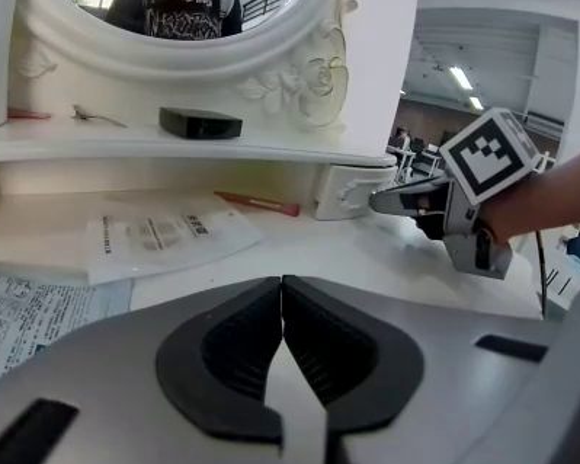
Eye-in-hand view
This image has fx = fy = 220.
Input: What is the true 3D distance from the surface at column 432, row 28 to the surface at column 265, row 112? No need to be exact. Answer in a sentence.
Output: The surface at column 265, row 112 lies at a distance from the surface at column 432, row 28 of about 3.50 meters.
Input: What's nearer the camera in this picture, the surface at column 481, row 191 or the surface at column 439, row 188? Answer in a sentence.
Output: In the comparison between the surface at column 481, row 191 and the surface at column 439, row 188, the closer to the camera is the surface at column 481, row 191.
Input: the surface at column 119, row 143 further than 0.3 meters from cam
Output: No.
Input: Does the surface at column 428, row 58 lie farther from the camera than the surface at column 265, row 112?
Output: Yes.
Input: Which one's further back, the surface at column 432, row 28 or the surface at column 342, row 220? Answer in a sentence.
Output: Of the surface at column 432, row 28 and the surface at column 342, row 220, the camera is farther from the surface at column 432, row 28.
